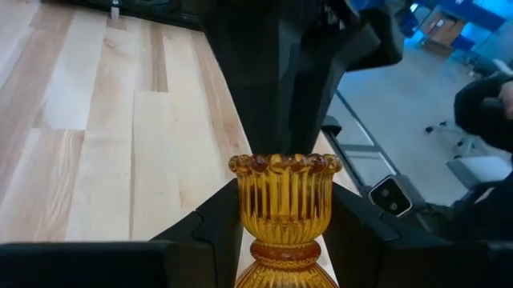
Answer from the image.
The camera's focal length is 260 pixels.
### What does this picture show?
It shows a close view of a black gripper at an amber ribbed object, with a wooden surface and a room behind.

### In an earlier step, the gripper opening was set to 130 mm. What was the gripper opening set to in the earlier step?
130 mm

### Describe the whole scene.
A black gripper is at an amber, ribbed, glass-like object with a scalloped rim and a narrow waist. Behind it is a pale wooden surface with planks of varied tone. The right side shows a blurry room with a grey floor and dark equipment.

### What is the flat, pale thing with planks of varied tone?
A wooden surface

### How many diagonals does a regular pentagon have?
A regular pentagon has five diagonals.

